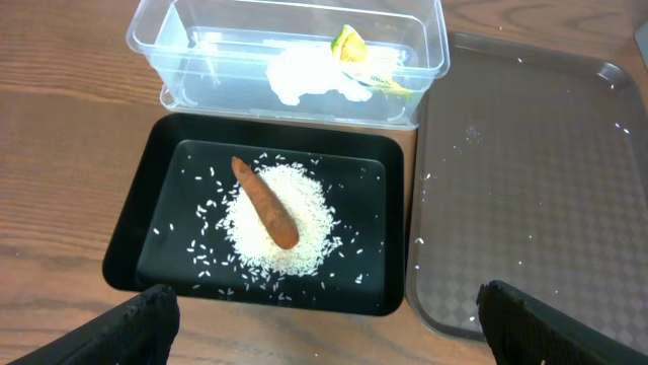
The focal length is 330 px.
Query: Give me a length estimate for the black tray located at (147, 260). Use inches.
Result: In the real world, the longest dimension of the black tray located at (147, 260) is about 11.0 inches.
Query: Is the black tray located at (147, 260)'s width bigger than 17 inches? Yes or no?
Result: no
